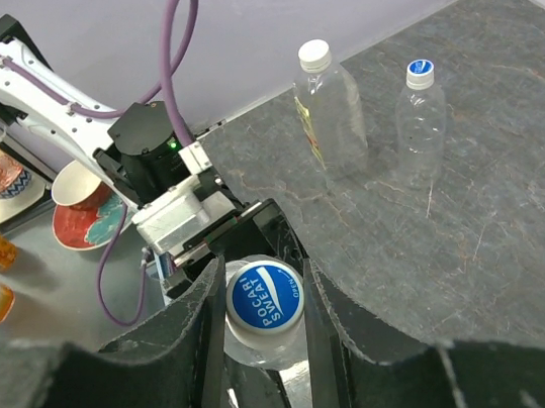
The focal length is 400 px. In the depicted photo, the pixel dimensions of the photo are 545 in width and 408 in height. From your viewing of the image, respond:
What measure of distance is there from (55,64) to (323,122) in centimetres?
49.5

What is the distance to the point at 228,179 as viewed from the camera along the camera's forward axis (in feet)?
2.450

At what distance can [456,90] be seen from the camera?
69.6cm

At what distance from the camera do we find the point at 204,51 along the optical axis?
0.782 m

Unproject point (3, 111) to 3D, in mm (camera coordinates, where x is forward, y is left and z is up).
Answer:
(478, 327, 112)

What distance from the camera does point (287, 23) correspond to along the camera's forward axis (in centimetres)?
80.2

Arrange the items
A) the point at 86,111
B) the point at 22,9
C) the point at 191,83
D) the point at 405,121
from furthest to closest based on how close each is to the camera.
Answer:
the point at 191,83
the point at 22,9
the point at 405,121
the point at 86,111

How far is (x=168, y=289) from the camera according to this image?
28.3 cm

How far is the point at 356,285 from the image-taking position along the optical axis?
563 millimetres

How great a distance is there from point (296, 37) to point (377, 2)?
0.188m

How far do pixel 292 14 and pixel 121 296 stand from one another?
2.050 ft

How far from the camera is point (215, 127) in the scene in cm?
85.7

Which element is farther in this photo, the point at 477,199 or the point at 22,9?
the point at 22,9

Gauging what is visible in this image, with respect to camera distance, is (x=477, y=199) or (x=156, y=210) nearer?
(x=156, y=210)

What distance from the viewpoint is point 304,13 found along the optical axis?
31.43 inches

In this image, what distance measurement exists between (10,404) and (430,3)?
103.7 cm

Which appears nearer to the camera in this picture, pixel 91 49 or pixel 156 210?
pixel 156 210

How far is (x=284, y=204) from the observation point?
0.676 meters

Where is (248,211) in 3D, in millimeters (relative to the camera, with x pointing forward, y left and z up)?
(299, 18, -6)

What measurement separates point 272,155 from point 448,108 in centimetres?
31.8

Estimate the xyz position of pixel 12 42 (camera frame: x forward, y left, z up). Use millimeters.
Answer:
(430, 283, 175)

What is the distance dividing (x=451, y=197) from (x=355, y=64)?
1.199 ft

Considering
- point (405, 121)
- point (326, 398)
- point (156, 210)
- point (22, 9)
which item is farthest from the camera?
point (22, 9)
